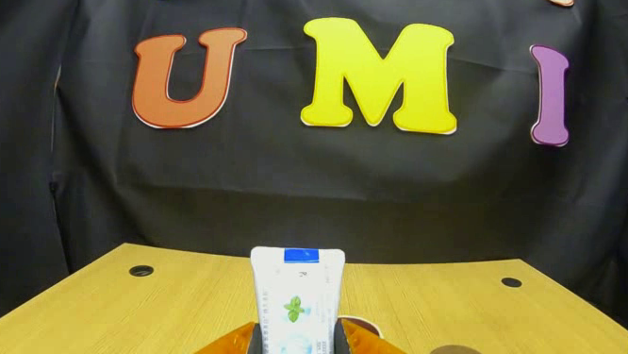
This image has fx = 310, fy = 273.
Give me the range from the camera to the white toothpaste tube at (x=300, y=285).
The white toothpaste tube at (x=300, y=285) is at a depth of 0.124 meters.
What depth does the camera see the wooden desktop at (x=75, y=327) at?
The wooden desktop at (x=75, y=327) lies at roughly 0.271 meters from the camera.
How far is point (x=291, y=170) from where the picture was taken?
Point (x=291, y=170) has a depth from the camera of 0.634 meters.
